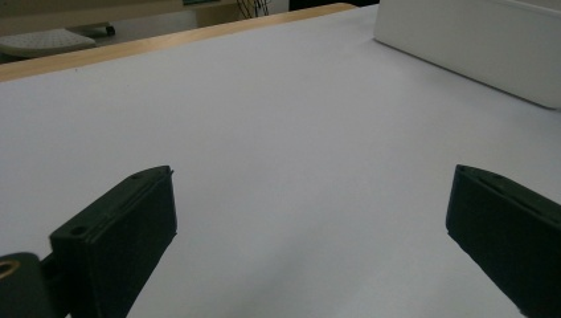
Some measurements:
Prompt: Depth-wise, pixel (32, 146) or the white bin at (476, 47): which comes first? Answer in a sentence.
Response: It looks like pixel (32, 146) is nearer.

Prompt: Would you say pixel (516, 196) lies more than 200 mm from where the camera is?
Response: nope

Prompt: What's the z-distance of pixel (500, 195) from the camera? Give it in millimeters. Answer in a sentence.
Response: It's 74 mm away.

Prompt: Say how far pixel (32, 146) is from the white bin at (476, 47). Give it in millimeters. Tell me briefly.
Response: Around 474 mm, point to point.

Prompt: In this image, which is closer: pixel (544, 146) or pixel (323, 178)? Answer in a sentence.
Response: The nearer one is pixel (323, 178).

Prompt: What's the distance from my viewpoint to pixel (105, 252)? Give it in millimeters. Tell me briefly.
Response: 60 mm.

Prompt: Please report the distance between the lens and pixel (484, 221). Give it in millimeters. Tell me briefly.
Response: Close to 79 mm.

